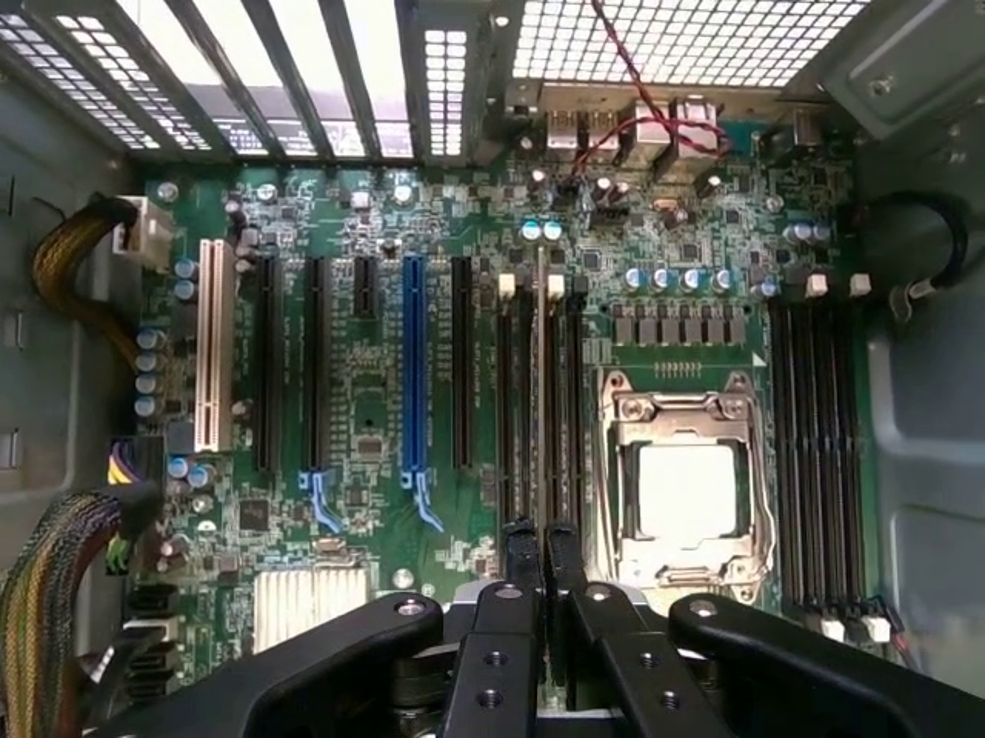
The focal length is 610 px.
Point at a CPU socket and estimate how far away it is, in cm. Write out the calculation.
Location: (685, 526)
Endpoints: (597, 486), (766, 488)
Apparent size = √((766 - 597)² + (488 - 486)²) = 169 px
Physical size ≈ 7.6 cm
Distance = focal length × physical size / apparent size = 610 × 7.6 / 169 = 27.4 cm
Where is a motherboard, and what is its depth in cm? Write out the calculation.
Location: (397, 365)
Endpoints: (139, 427), (864, 398)
Apparent size = √((864 - 139)² + (427 - 398)²) = 726 px
Physical size ≈ 31.8 cm
Distance = focal length × physical size / apparent size = 610 × 31.8 / 726 = 26.7 cm
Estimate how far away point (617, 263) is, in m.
0.271
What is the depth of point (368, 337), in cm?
26.1
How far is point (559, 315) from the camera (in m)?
0.264
